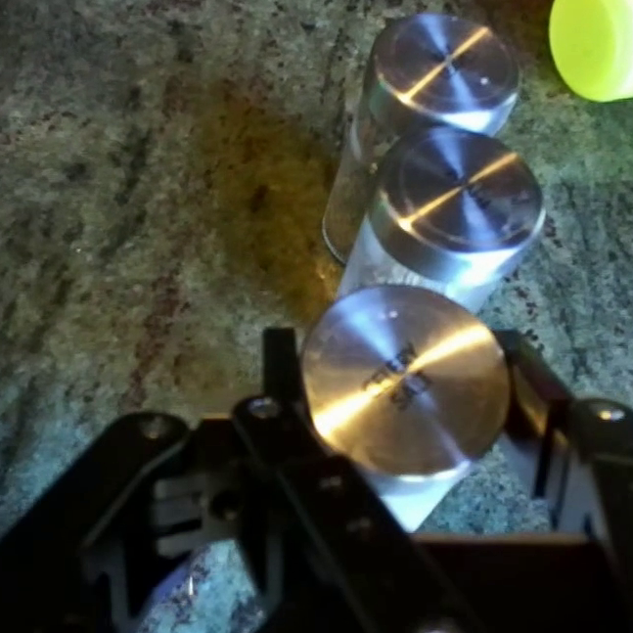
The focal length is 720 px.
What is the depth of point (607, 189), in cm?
30.9
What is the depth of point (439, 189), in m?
0.185
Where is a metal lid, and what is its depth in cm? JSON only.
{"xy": [441, 68], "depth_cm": 20.7}
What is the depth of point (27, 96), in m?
0.303
